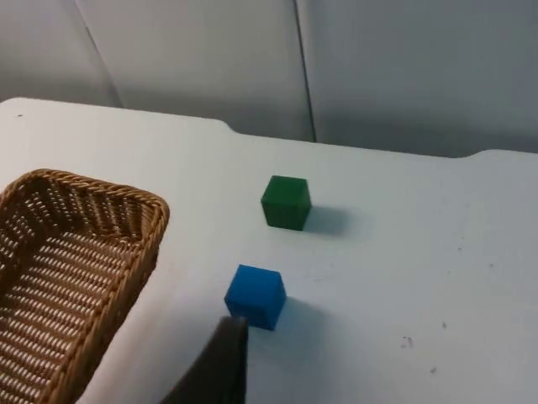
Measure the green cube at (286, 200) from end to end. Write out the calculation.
Actual span ≈ 6.8 cm
Edge pixels: (282, 227), (290, 176)
Span in pixels = √((290 - 282)² + (227 - 176)²) = 52 px
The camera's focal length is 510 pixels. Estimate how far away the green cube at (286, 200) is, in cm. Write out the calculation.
Distance from the camera = focal length × actual span / span in pixels = 510 × 6.8 / 52 = 66.7 cm
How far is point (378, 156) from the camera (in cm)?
75.1
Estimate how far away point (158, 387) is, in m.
0.557
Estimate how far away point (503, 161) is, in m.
0.703
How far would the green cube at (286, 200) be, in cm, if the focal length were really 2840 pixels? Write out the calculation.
Distance from the camera = focal length × actual span / span in pixels = 2840 × 6.8 / 52 = 371.4 cm
